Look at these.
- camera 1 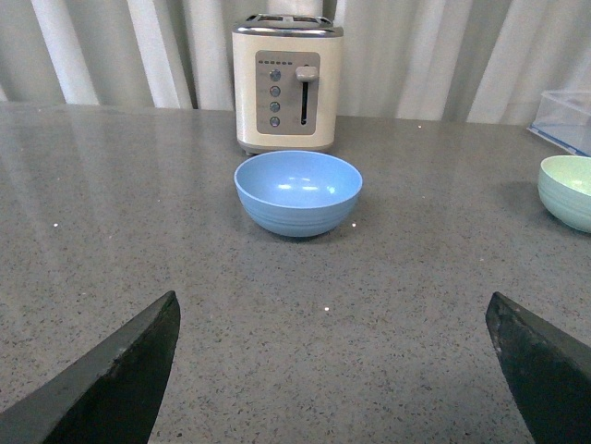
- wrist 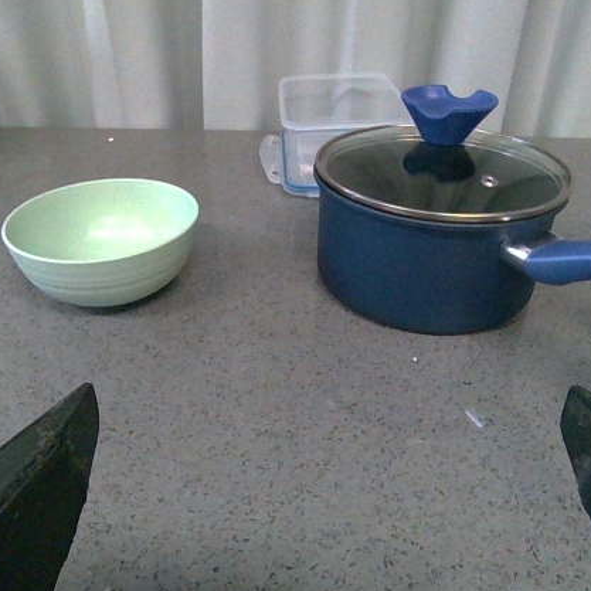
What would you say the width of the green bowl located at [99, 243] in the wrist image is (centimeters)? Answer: 12.1cm
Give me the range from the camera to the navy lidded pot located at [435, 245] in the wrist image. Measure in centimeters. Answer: 32.6cm
